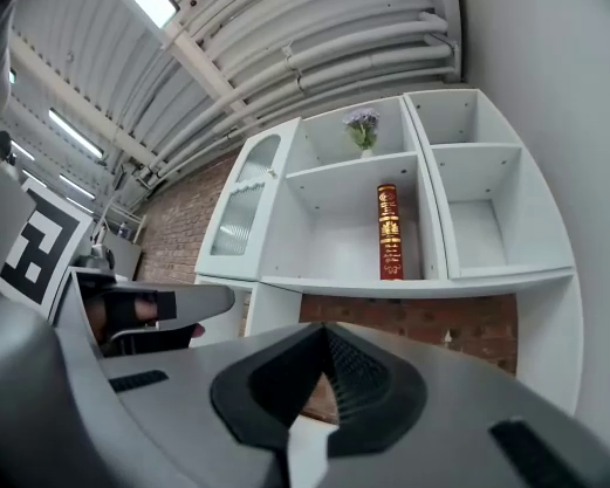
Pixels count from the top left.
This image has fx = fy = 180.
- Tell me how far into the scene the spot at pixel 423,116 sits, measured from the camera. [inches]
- around 18.7 inches
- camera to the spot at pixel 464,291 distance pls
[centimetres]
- around 29.2 centimetres
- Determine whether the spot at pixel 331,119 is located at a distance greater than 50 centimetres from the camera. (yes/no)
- yes
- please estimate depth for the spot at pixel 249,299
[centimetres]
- around 75.5 centimetres
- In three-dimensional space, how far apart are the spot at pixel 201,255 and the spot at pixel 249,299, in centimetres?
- around 29.6 centimetres
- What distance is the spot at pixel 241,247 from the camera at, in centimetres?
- around 48.7 centimetres
